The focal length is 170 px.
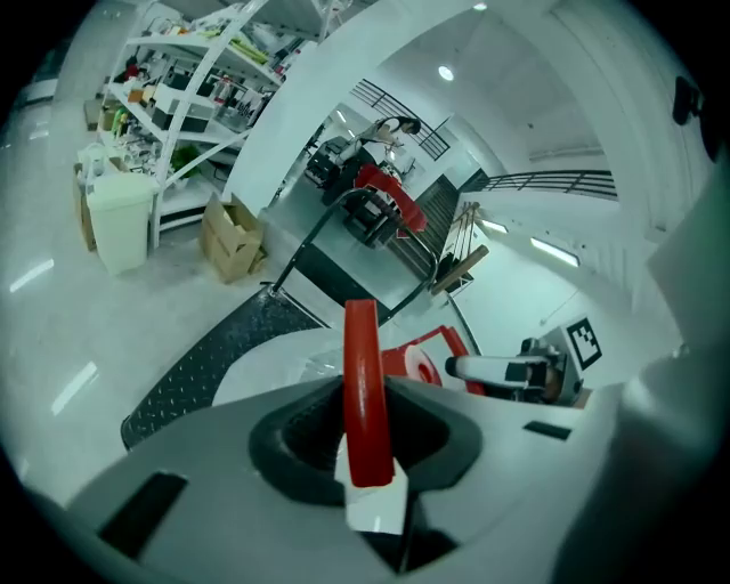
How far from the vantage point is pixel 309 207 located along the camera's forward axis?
1.752m

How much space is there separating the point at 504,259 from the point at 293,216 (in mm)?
4638

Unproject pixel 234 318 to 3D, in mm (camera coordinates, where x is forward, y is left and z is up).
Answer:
(607, 523, -111)

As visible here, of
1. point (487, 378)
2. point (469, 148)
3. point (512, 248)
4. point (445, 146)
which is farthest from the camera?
point (469, 148)

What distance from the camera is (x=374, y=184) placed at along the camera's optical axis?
1.530 m

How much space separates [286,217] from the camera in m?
1.238

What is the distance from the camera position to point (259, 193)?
0.906 m

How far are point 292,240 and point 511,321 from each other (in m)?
3.652

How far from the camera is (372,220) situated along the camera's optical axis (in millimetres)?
2700

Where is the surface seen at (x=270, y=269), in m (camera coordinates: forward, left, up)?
(1.141, 0.651, 0.158)

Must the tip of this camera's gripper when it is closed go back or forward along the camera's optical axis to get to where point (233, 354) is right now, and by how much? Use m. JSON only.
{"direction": "forward", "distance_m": 0.416}

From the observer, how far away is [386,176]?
151.4 centimetres

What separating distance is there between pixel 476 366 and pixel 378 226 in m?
2.370

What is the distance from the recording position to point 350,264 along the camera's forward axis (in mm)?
1524

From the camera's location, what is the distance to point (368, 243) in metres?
2.146

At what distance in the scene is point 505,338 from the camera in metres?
2.463

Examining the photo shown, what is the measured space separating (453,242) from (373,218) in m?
2.304

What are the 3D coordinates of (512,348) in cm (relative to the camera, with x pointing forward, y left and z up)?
(224.2, -250.4, -94.5)

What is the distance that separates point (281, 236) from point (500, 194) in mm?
4784

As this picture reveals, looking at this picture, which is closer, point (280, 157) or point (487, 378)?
point (487, 378)

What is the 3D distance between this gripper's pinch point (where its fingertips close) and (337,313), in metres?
1.235

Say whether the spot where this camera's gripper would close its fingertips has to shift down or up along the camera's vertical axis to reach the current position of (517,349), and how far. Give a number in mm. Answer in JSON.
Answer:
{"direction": "down", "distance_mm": 892}

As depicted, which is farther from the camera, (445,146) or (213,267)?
(445,146)

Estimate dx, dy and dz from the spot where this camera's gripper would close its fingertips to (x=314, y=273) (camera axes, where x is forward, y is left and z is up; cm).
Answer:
(60.9, 21.3, 13.3)

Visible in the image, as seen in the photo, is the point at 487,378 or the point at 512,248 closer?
the point at 487,378

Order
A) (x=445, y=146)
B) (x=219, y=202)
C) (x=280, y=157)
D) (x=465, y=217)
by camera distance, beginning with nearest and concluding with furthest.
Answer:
1. (x=219, y=202)
2. (x=280, y=157)
3. (x=465, y=217)
4. (x=445, y=146)

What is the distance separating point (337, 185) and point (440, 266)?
2552mm
